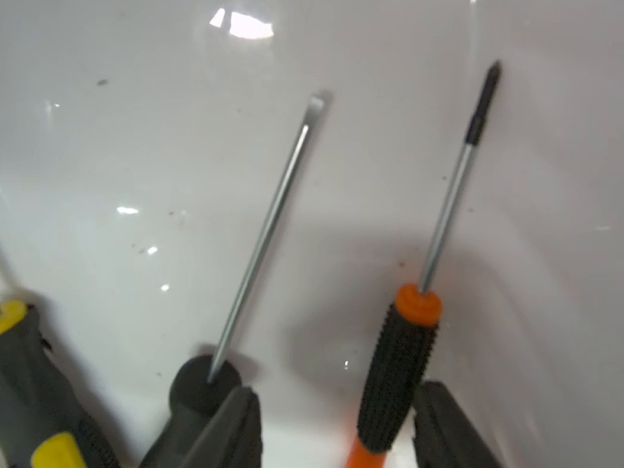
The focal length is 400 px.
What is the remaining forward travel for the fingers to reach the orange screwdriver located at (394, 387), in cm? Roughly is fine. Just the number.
1
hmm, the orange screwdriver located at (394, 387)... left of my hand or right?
right
